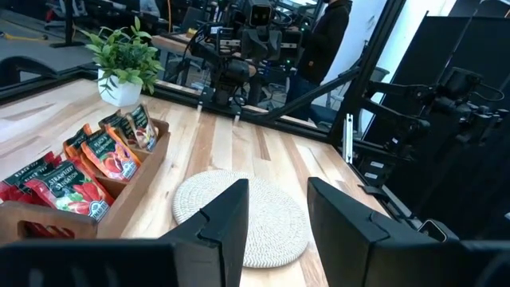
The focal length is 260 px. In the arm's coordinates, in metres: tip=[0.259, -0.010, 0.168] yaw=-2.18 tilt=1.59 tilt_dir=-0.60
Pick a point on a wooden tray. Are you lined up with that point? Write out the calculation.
Wooden tray: at (18, 212)
Where the gripper would land if lowered straight down: below the image
Gap right in the image ≈ -0.168 m
Gap up in the image ≈ 0.073 m
Image right, in the arm's axes = (cos(yaw), sin(yaw)) = (cos(-2.18), sin(-2.18)) = (-0.572, -0.820)
Image up, in the arm's axes = (-sin(yaw), cos(yaw)) = (0.820, -0.572)
Move = gap right × image right + gap up × image up = -0.168 × (-0.572, -0.820) + 0.073 × (0.820, -0.572) = (0.156, 0.096) m
Goal = tip + move = (0.259, -0.010) + (0.156, 0.096) = (0.415, 0.086) m
Length of the move = √(0.156² + 0.096²) = 0.183 m
Lined up (within 0.02 m)? 0.183 ≥ 0.02, so no
